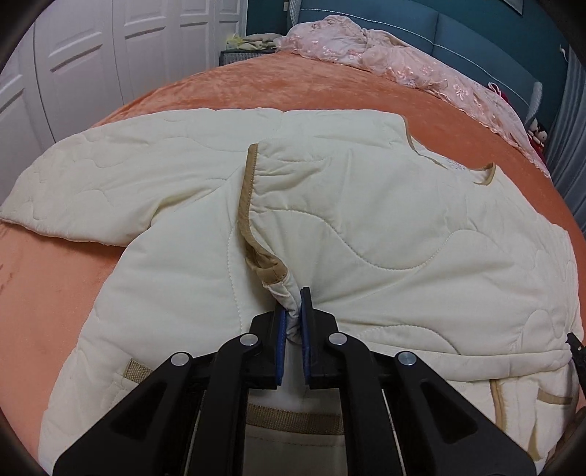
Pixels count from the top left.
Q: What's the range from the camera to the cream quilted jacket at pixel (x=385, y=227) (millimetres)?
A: 130
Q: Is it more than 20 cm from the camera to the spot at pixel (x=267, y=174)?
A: no
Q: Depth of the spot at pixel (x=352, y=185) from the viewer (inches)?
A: 5.6
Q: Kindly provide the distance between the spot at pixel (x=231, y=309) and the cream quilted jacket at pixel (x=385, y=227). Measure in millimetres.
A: 99
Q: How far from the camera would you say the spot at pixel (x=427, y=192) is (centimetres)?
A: 15.0
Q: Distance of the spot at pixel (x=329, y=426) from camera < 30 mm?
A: no
